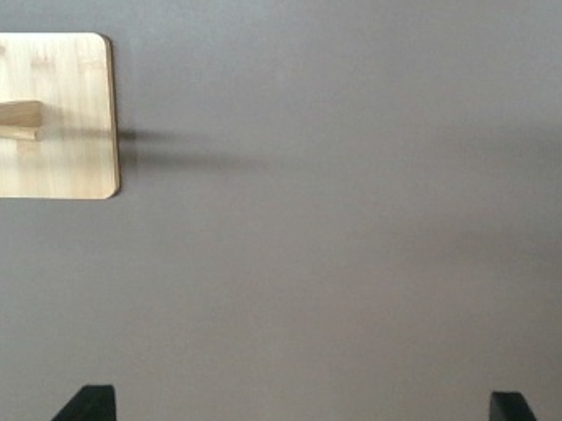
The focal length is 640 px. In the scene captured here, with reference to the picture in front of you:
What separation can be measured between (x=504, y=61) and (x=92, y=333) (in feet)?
1.66

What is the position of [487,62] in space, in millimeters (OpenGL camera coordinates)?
(196, 141, -581)

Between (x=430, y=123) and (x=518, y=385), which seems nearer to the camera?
(x=430, y=123)

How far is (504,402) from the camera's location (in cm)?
13.9

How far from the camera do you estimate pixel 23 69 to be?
62.6cm

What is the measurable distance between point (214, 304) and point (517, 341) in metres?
0.32

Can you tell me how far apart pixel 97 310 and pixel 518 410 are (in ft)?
1.99

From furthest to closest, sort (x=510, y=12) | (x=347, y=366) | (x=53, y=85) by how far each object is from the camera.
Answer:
(x=347, y=366) > (x=53, y=85) > (x=510, y=12)

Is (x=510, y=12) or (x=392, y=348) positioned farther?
(x=392, y=348)

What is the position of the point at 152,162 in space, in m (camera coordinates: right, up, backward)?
(-0.126, 0.048, -0.642)

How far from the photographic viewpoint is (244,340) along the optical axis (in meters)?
0.68

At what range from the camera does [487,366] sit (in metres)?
0.65

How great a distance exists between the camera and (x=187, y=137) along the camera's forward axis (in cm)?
63.2

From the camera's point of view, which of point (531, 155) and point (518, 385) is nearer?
point (531, 155)

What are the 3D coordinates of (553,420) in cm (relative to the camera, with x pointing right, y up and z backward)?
(29.2, -22.6, -65.9)

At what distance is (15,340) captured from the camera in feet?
2.32

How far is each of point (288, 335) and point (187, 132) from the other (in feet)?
0.76

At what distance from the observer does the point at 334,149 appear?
618 mm

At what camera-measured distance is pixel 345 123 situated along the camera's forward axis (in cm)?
61.0

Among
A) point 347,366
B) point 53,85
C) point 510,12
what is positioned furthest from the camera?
point 347,366

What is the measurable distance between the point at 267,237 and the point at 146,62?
0.679 ft

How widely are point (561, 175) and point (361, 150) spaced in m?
0.20

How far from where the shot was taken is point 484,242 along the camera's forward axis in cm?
62.2
